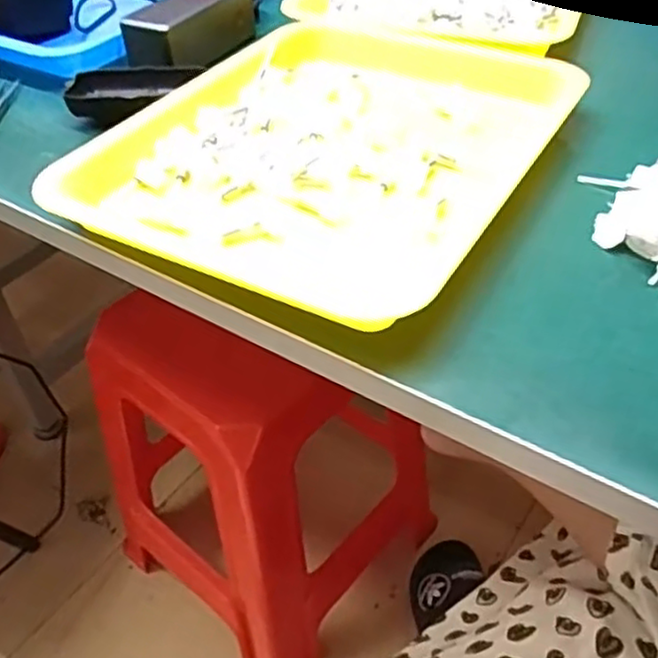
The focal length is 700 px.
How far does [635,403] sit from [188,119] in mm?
355

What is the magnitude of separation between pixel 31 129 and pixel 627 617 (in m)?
0.557

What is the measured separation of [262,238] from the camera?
0.419 meters

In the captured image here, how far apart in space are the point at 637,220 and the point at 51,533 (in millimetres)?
981

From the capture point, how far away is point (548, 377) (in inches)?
13.12

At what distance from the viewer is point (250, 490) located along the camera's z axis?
68.4 cm

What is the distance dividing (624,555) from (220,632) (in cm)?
64.2

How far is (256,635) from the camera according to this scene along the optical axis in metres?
0.876

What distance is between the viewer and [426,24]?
611 millimetres

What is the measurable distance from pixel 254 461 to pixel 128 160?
324 millimetres

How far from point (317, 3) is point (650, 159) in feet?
1.159

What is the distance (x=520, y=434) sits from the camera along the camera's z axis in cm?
31.0

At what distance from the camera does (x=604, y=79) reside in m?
0.579

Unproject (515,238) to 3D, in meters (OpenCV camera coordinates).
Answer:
(0.110, -0.053, 0.412)

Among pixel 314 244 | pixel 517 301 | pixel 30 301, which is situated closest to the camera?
pixel 517 301

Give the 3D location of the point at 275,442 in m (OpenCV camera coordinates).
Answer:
(-0.052, 0.111, 0.680)

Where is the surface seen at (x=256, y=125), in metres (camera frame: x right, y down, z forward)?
(-0.052, -0.148, 0.505)

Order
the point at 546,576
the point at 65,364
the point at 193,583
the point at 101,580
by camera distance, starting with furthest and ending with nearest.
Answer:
the point at 65,364
the point at 101,580
the point at 193,583
the point at 546,576

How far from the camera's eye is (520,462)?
1.049ft

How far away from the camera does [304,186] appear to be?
1.485 ft

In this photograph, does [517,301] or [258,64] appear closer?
[517,301]

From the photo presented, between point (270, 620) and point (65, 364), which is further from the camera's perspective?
point (65, 364)
